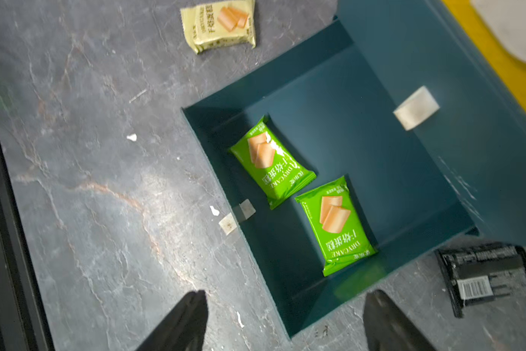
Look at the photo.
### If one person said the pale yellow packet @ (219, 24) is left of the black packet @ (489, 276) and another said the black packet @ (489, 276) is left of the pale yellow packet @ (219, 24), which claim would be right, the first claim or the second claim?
the first claim

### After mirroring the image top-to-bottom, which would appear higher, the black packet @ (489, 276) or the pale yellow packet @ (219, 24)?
the black packet

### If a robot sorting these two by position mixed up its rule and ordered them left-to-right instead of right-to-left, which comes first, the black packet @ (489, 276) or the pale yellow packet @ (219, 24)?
the pale yellow packet

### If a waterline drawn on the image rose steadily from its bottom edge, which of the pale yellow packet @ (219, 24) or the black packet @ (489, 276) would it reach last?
the pale yellow packet

